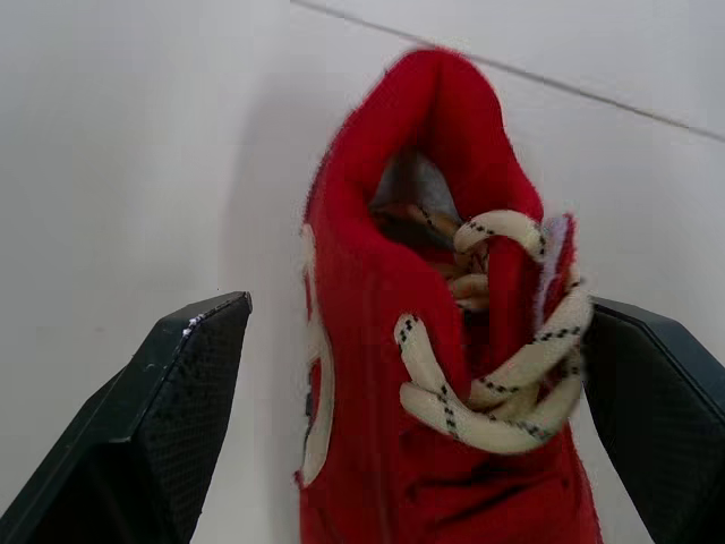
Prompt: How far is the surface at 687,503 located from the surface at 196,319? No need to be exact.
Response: 0.08 m.

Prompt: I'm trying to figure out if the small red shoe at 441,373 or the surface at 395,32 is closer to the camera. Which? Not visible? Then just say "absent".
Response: The small red shoe at 441,373.

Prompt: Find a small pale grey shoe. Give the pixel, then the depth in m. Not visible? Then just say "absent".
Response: absent

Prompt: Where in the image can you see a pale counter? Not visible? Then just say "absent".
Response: 135,146

